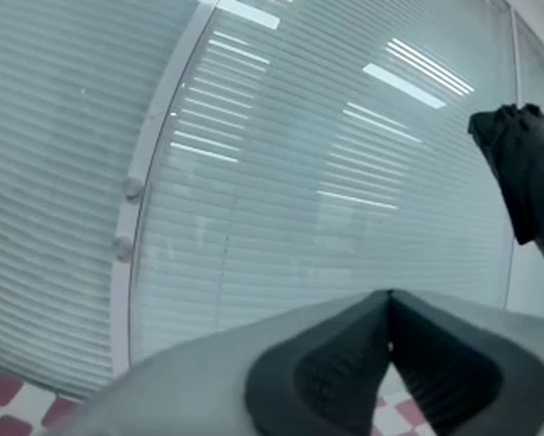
the spot at x=440, y=38 depth value: 58.1 cm.
greater camera distance (the spot at x=284, y=190, the spot at x=470, y=87): The spot at x=470, y=87.
measured depth of the spot at x=252, y=41: 48.5 cm.
depth reading for the spot at x=418, y=244: 60.1 cm.
farther from viewpoint the spot at x=240, y=158 vs the spot at x=470, y=19: The spot at x=470, y=19.
the spot at x=240, y=158 to the spot at x=252, y=41 dist: 25.4 cm.
the spot at x=470, y=19–the spot at x=418, y=244 distance: 96.4 cm.
